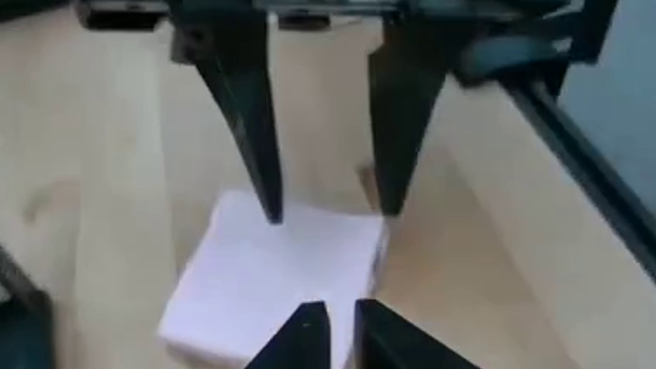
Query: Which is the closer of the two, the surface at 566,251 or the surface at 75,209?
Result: the surface at 566,251
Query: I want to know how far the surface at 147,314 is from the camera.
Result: ~23 centimeters
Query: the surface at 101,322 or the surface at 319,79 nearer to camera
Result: the surface at 101,322
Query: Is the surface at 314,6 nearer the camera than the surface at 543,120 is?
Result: yes
